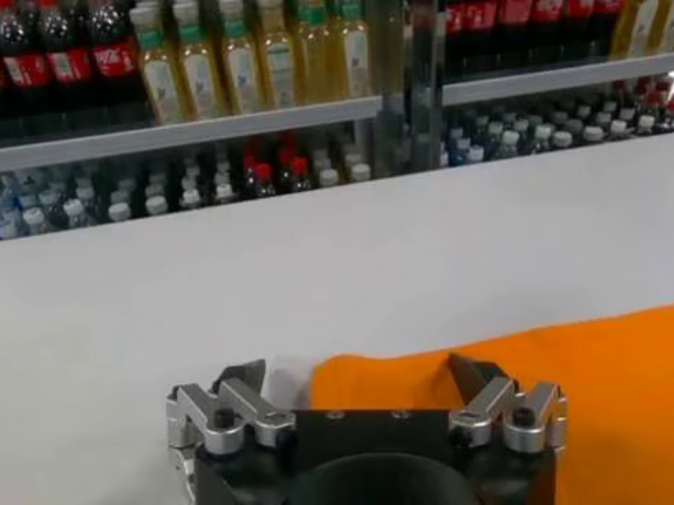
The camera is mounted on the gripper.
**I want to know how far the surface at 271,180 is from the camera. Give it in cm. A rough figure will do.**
About 94 centimeters

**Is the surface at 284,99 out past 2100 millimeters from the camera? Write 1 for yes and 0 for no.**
0

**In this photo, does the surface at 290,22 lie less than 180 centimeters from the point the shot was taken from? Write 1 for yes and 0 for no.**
1

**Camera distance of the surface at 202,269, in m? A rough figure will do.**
About 0.31 meters

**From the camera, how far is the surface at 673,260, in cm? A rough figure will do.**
About 29 centimeters

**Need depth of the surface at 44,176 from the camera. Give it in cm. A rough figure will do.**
About 100 centimeters

